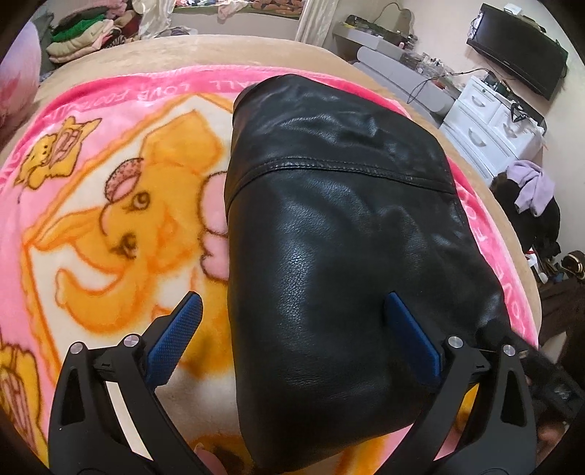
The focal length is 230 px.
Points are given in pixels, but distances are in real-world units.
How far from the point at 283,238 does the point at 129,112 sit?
392 millimetres

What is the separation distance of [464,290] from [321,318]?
10.9 centimetres

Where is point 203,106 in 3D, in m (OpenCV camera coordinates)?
(-0.148, -0.212, 0.314)

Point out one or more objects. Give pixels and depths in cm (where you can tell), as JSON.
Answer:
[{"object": "beige bed", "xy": [219, 48], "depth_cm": 66.2}, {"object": "black TV", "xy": [519, 48]}, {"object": "white dresser", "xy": [494, 121]}, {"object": "black leather jacket", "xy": [340, 227], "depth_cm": 11.6}]

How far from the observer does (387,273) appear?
0.369 ft

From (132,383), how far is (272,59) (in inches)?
34.91

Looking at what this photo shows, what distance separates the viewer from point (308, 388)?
7.7 centimetres

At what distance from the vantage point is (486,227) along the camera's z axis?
0.32 metres

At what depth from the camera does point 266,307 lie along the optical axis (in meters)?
0.10

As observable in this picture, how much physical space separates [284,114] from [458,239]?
16.6 centimetres

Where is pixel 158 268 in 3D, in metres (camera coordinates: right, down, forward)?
(-0.109, 0.029, 0.159)

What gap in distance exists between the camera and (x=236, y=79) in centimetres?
40.4

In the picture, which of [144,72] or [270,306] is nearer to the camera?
[270,306]

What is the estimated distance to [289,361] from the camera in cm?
8.4

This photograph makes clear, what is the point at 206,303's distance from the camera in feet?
0.51

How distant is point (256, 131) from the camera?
14.9cm

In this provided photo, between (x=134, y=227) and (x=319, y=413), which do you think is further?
(x=134, y=227)

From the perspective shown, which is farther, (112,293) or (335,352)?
(112,293)
